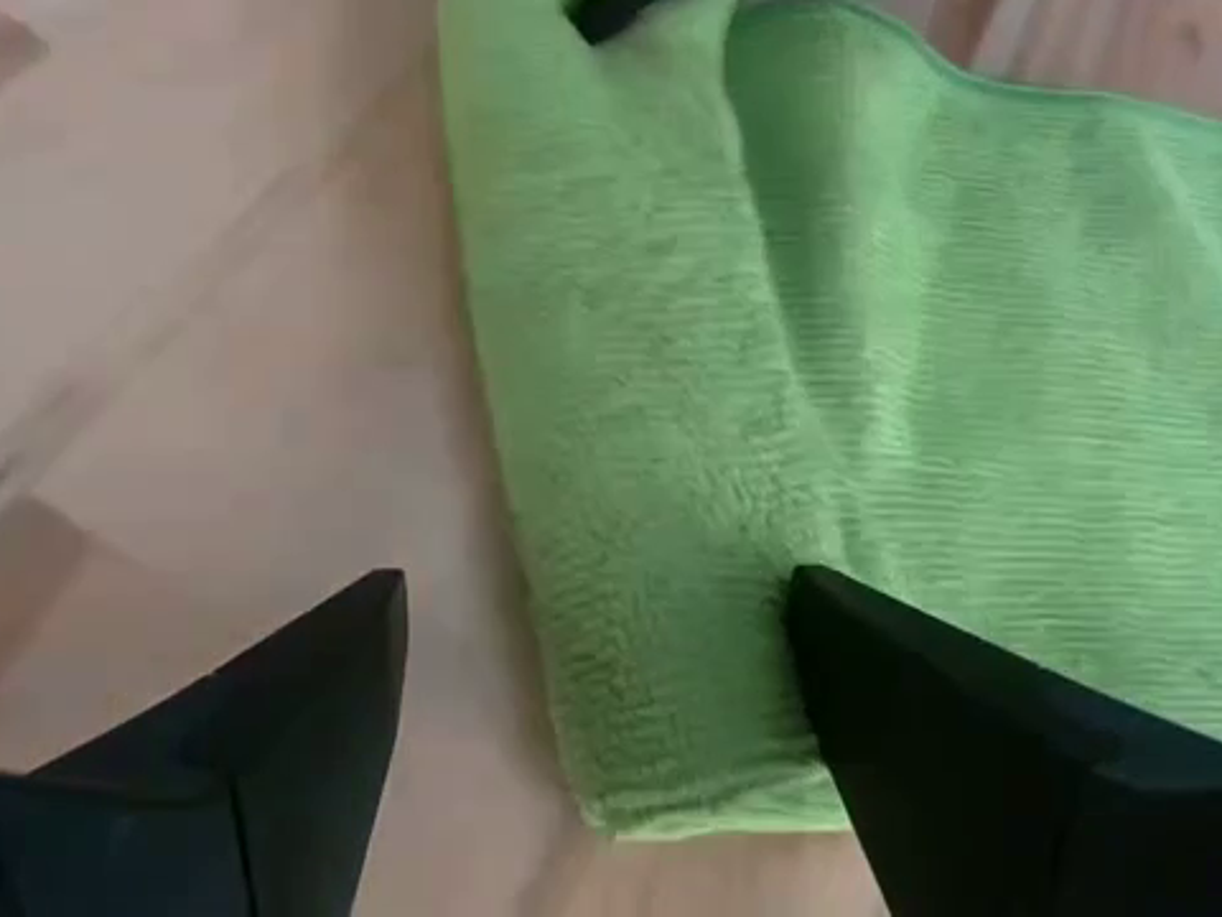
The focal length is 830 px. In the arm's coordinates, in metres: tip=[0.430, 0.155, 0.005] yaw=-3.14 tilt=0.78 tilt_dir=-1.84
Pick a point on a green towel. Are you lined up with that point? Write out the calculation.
Green towel: pixel (902, 304)
Going straight down, the gripper lands at: (594, 605)
Gap right in the image ≈ 0.063 m
Gap up in the image ≈ 0.060 m
Image right, in the arm's axes = (cos(yaw), sin(yaw)) = (cos(-3.14), sin(-3.14)) = (-1.000, -0.002)
Image up, in the arm's axes = (-sin(yaw), cos(yaw)) = (0.002, -1.000)
Move = gap right × image right + gap up × image up = 0.063 × (-1.000, -0.002) + 0.060 × (0.002, -1.000) = (-0.063, -0.060) m
Goal = tip + move = (0.430, 0.155) + (-0.063, -0.060) = (0.367, 0.095) m
Length of the move = √((-0.063)² + (-0.060)²) = 0.087 m
Lined up (within 0.02 m)? 0.087 ≥ 0.02, so no
